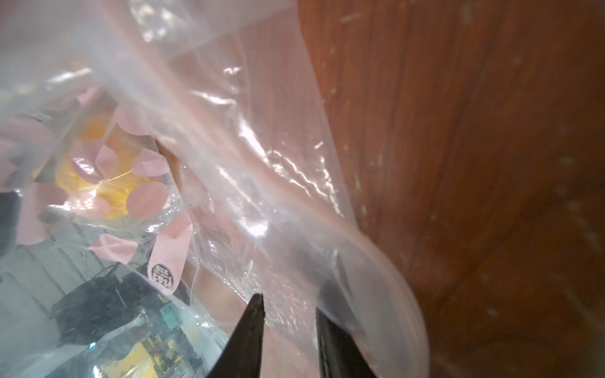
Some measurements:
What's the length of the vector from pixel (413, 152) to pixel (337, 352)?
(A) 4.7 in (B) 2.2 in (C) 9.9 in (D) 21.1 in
B
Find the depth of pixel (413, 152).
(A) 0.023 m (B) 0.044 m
B
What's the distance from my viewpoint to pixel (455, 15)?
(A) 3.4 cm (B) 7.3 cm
A
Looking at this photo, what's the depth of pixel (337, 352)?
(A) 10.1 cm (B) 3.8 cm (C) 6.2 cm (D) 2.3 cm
C
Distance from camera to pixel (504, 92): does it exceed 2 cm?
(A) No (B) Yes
B
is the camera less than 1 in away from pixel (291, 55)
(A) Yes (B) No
B
